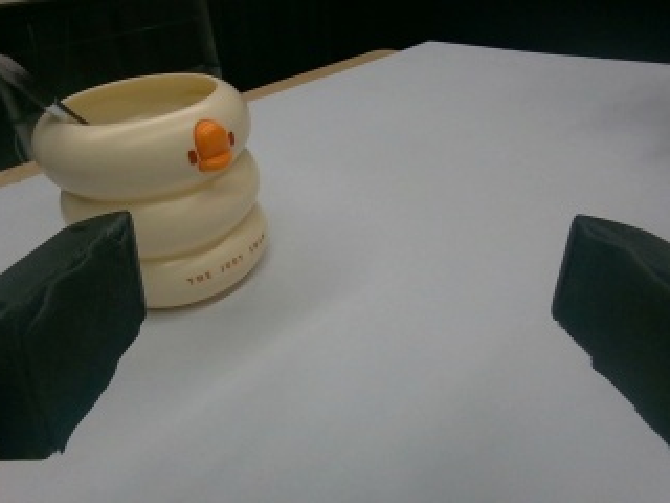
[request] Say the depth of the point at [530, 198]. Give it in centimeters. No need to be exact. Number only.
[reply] 32
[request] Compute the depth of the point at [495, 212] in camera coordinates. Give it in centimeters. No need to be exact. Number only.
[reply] 30
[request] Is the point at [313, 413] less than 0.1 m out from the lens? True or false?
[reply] False.
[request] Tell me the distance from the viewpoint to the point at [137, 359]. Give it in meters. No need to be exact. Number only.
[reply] 0.21
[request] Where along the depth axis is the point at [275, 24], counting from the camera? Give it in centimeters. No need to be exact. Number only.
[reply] 177
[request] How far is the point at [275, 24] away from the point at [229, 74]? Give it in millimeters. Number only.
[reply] 277
